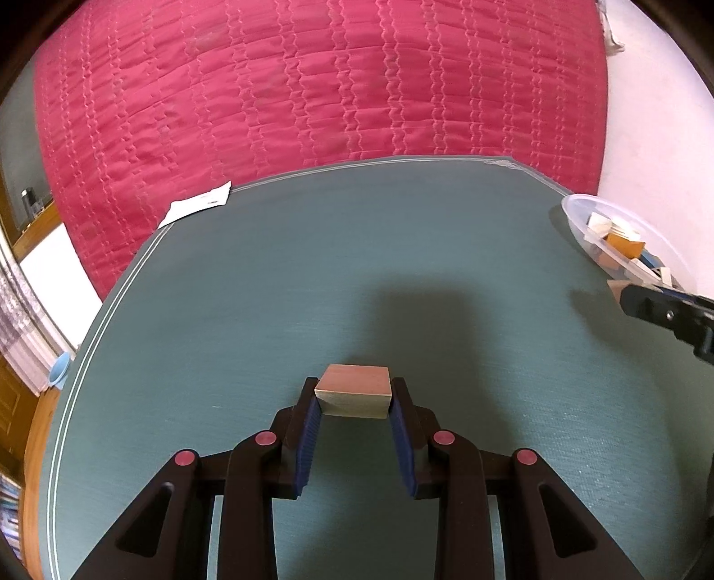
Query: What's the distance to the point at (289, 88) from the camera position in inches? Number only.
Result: 17.3
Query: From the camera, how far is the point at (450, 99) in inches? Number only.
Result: 19.4
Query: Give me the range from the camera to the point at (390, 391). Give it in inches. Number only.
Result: 4.2
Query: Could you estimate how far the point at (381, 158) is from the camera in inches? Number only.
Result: 20.6
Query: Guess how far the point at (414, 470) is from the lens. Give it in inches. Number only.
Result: 2.6
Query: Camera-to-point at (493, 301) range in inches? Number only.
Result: 7.7
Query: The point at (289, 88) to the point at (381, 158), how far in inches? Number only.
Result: 9.6
